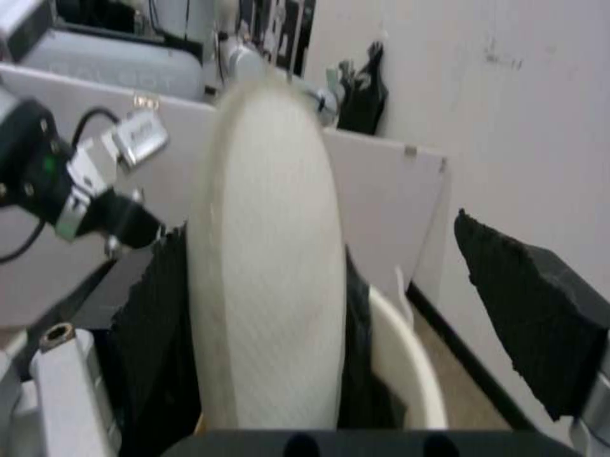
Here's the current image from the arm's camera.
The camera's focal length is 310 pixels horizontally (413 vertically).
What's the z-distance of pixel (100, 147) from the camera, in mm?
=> Looks like 244 mm.
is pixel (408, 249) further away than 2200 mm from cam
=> No
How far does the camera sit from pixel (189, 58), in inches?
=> 38.7 in, roughly.
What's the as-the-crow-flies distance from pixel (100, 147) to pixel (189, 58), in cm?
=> 84.7 cm
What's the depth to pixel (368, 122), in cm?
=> About 125.9 cm from the camera.
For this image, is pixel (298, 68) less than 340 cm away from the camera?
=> Yes
